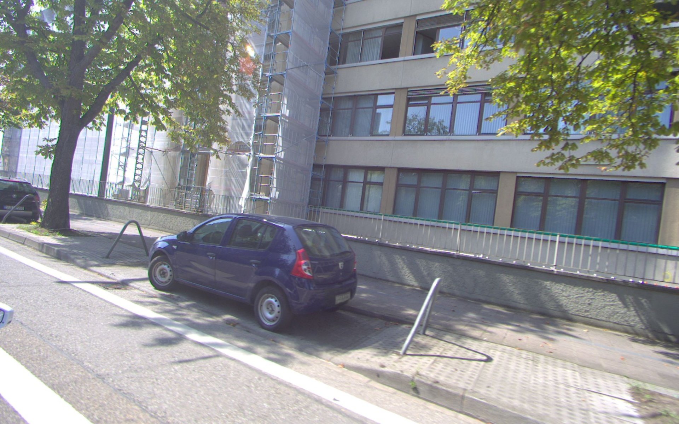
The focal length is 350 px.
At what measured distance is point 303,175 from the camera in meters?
21.6

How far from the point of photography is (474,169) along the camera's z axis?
16773 millimetres

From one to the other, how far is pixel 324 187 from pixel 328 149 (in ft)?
7.21

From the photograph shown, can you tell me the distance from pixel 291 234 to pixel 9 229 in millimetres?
9782

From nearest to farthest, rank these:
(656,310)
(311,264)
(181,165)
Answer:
(311,264) → (656,310) → (181,165)

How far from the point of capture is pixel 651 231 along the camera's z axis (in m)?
13.8

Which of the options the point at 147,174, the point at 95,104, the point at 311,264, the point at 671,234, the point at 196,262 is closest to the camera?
the point at 311,264

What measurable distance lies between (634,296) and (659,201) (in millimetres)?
9930

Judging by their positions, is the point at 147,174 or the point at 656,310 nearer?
the point at 656,310

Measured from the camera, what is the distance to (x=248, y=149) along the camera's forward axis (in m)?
20.3

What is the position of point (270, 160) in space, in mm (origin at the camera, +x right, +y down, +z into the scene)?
(-3789, -3139, 18624)

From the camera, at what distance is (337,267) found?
201 inches

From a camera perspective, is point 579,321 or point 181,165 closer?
point 579,321

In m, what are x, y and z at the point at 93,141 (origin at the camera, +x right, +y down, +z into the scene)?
(-23.09, -7.13, 32.50)

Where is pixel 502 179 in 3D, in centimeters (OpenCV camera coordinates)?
(750, -188, 1618)

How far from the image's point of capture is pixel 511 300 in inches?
299

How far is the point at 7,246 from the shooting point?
802 cm

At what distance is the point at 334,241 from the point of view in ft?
18.0

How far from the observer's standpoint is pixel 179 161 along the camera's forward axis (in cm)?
2324

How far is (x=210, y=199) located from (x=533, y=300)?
19.0 meters

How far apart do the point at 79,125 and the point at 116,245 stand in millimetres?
3639

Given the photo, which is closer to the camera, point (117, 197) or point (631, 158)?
point (631, 158)

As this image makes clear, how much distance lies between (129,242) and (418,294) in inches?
331
